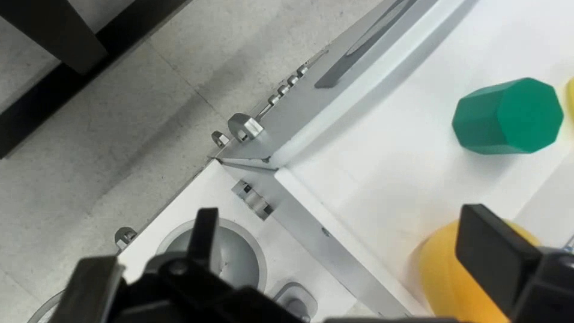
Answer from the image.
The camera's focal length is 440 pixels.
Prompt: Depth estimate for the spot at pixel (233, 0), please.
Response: 108.0 centimetres.

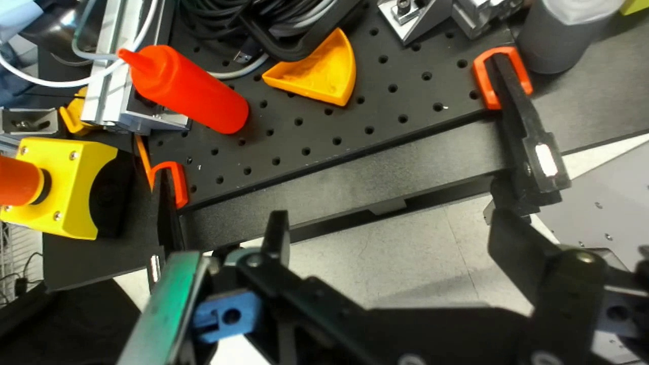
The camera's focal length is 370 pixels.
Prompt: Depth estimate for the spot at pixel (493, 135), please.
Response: 26.2 centimetres.

